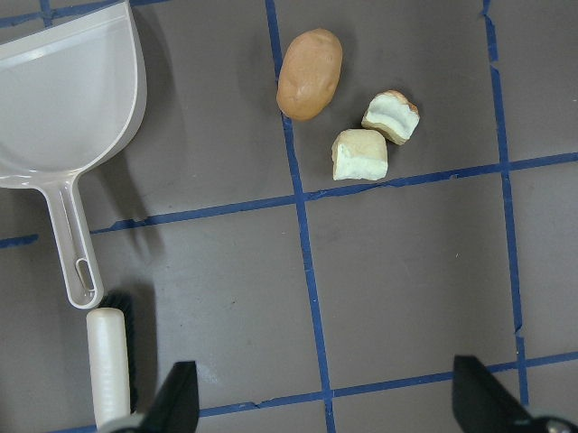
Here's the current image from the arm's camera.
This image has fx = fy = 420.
How far is the brush handle seen at x=105, y=322 located from the dustpan handle seen at x=83, y=281? Measure in mm. Just the number.
=> 56
what length is the dustpan handle seen at x=83, y=281
Measure in mm. Just the number.
=> 127
